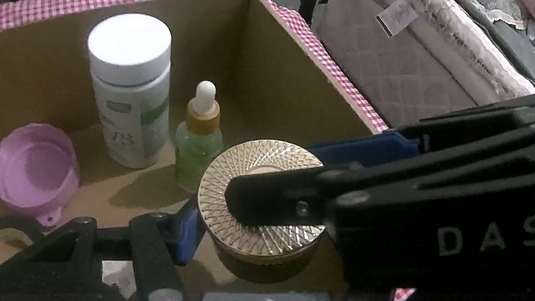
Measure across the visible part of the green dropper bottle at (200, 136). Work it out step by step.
Physical size ≈ 3.1 cm
Endpoints: (175, 138), (222, 136)
Size in pixels = √((222 − 175)² + (138 − 136)²) = 47 px
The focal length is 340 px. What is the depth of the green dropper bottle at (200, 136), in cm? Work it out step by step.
Distance = focal length × physical size / size in pixels = 340 × 3.1 / 47 = 22.4 cm
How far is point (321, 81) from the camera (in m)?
0.208
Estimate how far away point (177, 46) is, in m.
0.249
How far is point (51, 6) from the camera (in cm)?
32.2
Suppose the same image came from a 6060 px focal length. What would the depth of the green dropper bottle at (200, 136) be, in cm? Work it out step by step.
Distance = focal length × physical size / size in pixels = 6060 × 3.1 / 47 = 399.7 cm
